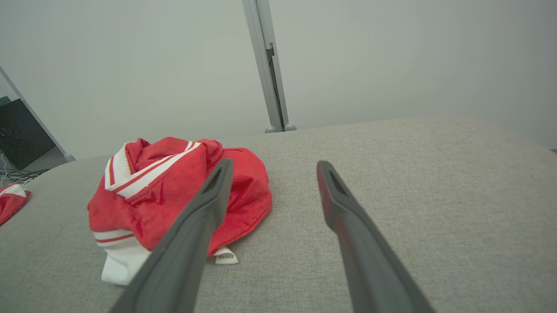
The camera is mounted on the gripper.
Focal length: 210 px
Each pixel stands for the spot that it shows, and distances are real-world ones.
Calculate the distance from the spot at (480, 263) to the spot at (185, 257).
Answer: 23.2 centimeters
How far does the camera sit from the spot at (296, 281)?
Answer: 18.3 centimeters
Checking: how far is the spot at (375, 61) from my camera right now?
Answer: 59.1 centimeters
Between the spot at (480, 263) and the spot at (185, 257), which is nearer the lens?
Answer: the spot at (185, 257)
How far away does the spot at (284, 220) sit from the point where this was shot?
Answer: 23.7 centimeters
